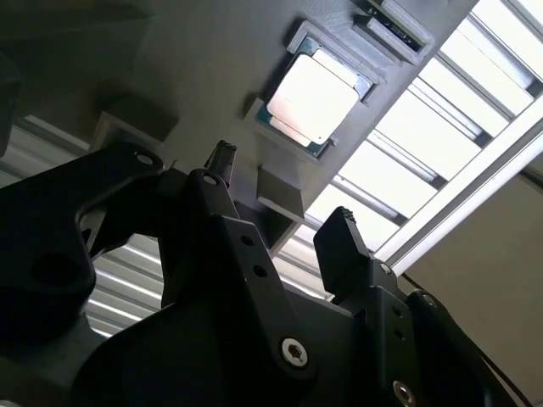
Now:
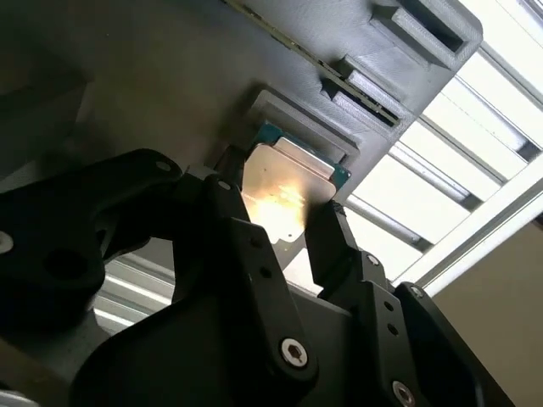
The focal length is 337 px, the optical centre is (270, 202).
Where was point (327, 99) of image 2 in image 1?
[358, 33]
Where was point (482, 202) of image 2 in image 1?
[492, 138]
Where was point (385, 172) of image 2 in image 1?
[403, 111]
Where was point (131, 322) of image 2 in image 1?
hidden
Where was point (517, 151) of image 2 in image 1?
[526, 88]
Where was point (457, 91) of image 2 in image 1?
[473, 29]
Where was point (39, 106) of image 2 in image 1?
[121, 20]
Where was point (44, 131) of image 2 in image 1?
[118, 49]
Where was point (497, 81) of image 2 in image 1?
[509, 20]
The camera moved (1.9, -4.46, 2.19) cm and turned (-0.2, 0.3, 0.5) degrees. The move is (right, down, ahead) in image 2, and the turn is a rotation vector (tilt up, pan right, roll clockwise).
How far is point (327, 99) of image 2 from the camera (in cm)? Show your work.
Same point in image 1: (358, 33)
Lens distortion: small
With the camera's turn undone = (358, 33) rotated by (0.2, -0.3, -0.5) degrees = (355, 31)
Disparity in y = 31 − 99 = -68 px
Pixels from centre = 31 − 202 = -171 px
Depth = (focal length × move down − pixels from centre × move ahead) ÷ disparity = (337 × (-4.46) − (-171) × 2.19) ÷ (-68) = (-1503.02 − (-374.49)) ÷ (-68) = -1128.53 ÷ (-68) = 16.6 cm
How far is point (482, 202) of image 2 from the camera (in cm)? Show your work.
Same point in image 1: (492, 138)
Lens distortion: small
With the camera's turn undone = (492, 138) rotated by (0.2, -0.3, -0.5) degrees = (489, 135)
Disparity in y = 135 − 202 = -67 px
Pixels from centre = 135 − 202 = -67 px
Depth = (focal length × move down − pixels from centre × move ahead) ÷ disparity = (337 × (-4.46) − (-67) × 2.19) ÷ (-67) = (-1503.02 − (-146.73)) ÷ (-67) = -1356.29 ÷ (-67) = 20.2 cm
